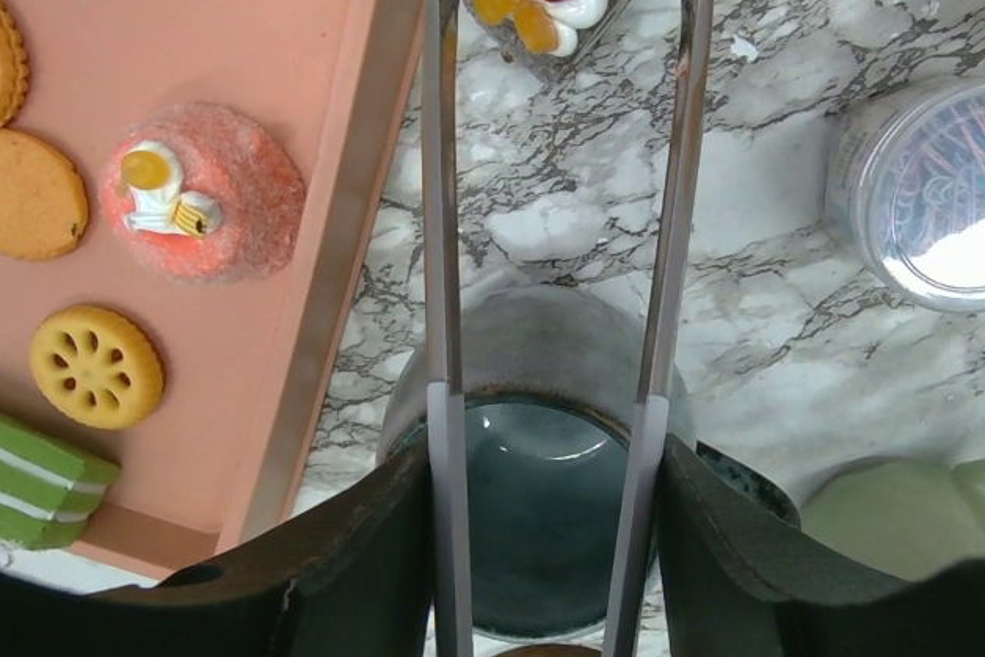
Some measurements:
In standard pixel coordinates, does the pale green mug have a larger x-coordinate than the pink cake @ 236,173? Yes
If a laser pointer held at the pale green mug put its dot on the pink cake @ 236,173, in which direction across the image was it shining, left or right? Left
Gripper's trailing side when heading for the green layered cake @ 5,479, camera view: left or right? Right
Looking from the bottom of the picture upward, is the pale green mug seen earlier than the pink cake @ 236,173? Yes
